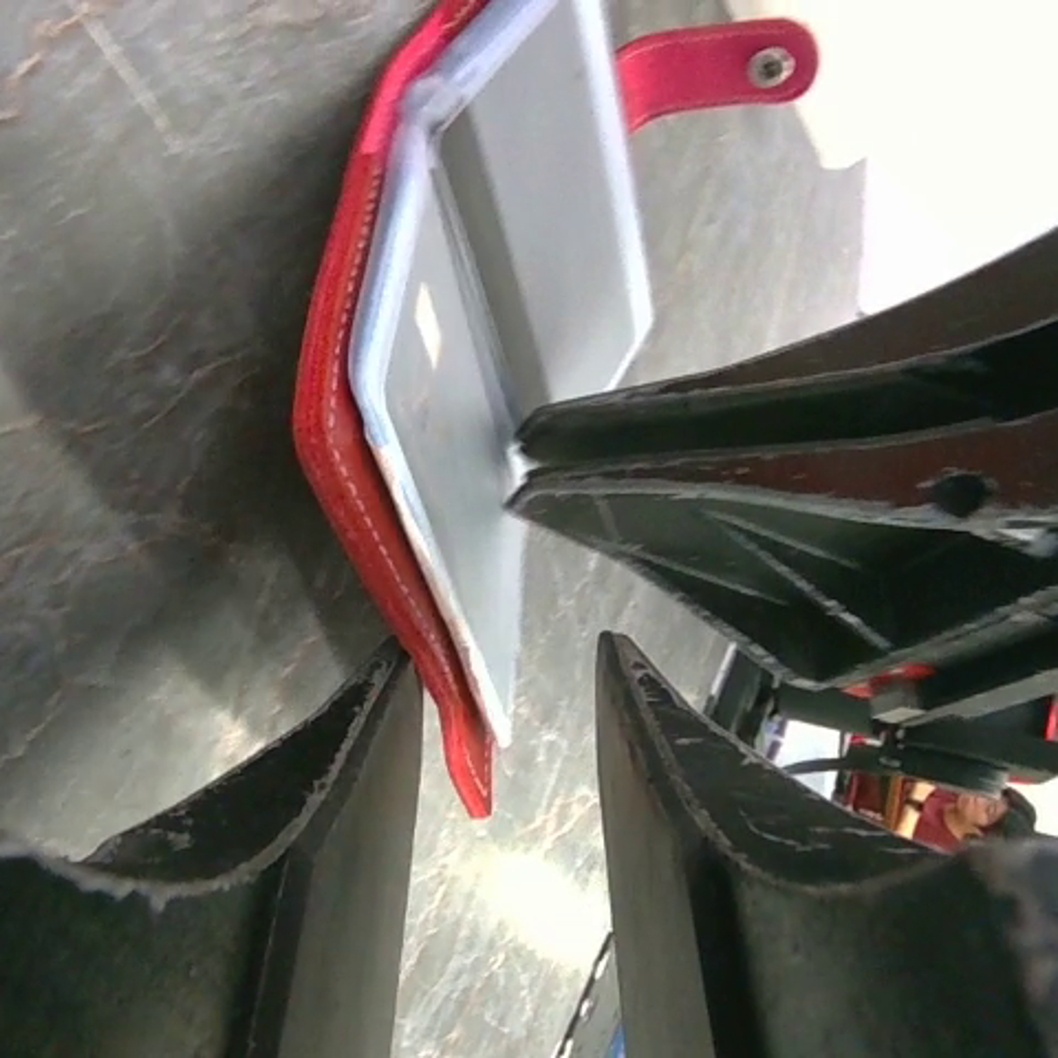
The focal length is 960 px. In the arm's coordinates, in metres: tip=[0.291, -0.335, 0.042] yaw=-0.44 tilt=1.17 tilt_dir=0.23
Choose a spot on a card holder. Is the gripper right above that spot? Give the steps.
Card holder: pixel (479, 309)
Going straight down, the gripper lands at: (479, 645)
Gap right in the image ≈ 0.041 m
Gap up in the image ≈ 0.050 m
Image right, in the arm's axes = (cos(yaw), sin(yaw)) = (cos(-0.44), sin(-0.44)) = (0.905, -0.426)
Image up, in the arm's axes = (-sin(yaw), cos(yaw)) = (0.426, 0.905)
Move = gap right × image right + gap up × image up = 0.041 × (0.905, -0.426) + 0.050 × (0.426, 0.905) = (0.058, 0.028) m
New position = tip + move = (0.291, -0.335) + (0.058, 0.028) = (0.349, -0.307) m
Distance to move = √(0.058² + 0.028²) = 0.064 m
Lined up (within 0.02 m)? 0.064 ≥ 0.02, so no
